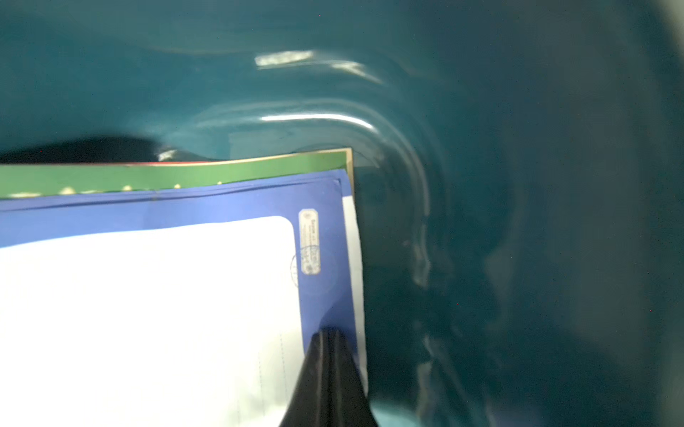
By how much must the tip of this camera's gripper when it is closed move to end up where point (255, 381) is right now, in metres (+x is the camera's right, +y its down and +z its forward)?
(-0.032, 0.016, 0.004)

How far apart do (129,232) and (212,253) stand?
30 mm

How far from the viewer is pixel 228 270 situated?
0.097 m

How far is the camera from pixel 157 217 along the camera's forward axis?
0.300ft

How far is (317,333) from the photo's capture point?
0.300 ft

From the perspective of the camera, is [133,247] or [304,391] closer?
[304,391]

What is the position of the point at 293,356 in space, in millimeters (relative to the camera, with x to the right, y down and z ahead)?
(-16, 56, 99)

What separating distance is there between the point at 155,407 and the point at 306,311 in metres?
0.069

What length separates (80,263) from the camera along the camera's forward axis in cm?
8.8

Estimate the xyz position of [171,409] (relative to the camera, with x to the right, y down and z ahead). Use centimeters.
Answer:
(-6.4, 7.5, 9.6)

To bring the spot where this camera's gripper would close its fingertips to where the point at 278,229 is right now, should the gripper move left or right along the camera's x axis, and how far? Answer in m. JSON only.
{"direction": "left", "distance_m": 0.022}

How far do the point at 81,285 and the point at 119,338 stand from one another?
2.3 cm

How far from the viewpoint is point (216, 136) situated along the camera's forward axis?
9.1 cm

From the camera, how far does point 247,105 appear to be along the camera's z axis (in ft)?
0.283

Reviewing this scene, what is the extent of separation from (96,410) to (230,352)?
0.051 meters

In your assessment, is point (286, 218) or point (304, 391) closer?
point (304, 391)

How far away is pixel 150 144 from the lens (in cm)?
9.2

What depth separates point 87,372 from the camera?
9.1 centimetres

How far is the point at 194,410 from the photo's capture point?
97mm

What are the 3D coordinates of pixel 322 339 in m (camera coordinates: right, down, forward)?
(-0.003, 0.044, 0.088)

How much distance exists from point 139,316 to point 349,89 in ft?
0.369

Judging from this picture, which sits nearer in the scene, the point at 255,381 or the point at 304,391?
the point at 304,391

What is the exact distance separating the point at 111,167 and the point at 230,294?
6.1 centimetres

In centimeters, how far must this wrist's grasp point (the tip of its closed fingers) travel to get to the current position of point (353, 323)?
1.1

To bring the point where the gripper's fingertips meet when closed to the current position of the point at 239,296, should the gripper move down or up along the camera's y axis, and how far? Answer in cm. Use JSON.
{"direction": "up", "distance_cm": 1.7}
